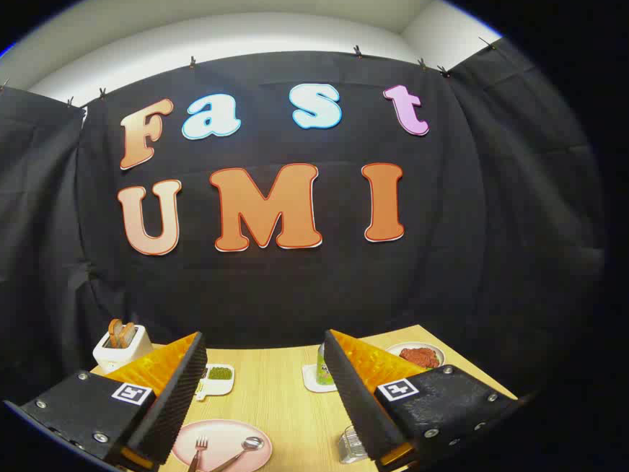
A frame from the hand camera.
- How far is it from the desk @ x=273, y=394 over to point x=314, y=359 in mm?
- 195 millimetres
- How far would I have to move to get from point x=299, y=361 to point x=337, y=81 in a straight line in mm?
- 1111 millimetres
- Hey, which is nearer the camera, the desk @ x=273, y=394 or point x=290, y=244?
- The desk @ x=273, y=394
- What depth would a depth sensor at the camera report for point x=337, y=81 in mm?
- 721 millimetres
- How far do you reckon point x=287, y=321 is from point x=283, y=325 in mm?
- 24 millimetres
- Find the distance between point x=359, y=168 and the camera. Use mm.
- 762 millimetres
